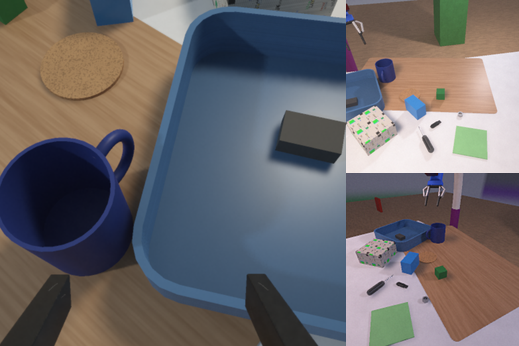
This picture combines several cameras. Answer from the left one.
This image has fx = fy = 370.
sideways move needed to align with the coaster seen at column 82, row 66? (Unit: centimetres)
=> Roughly 8.3cm left.
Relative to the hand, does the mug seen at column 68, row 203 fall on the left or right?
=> Pretty sure it's left.
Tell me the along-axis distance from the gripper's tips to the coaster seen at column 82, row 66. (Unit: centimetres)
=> 29.1cm or so.
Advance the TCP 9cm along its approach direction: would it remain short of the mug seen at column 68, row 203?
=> yes
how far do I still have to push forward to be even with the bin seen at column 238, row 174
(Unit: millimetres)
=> Still 203mm.
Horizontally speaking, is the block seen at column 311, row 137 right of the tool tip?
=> yes
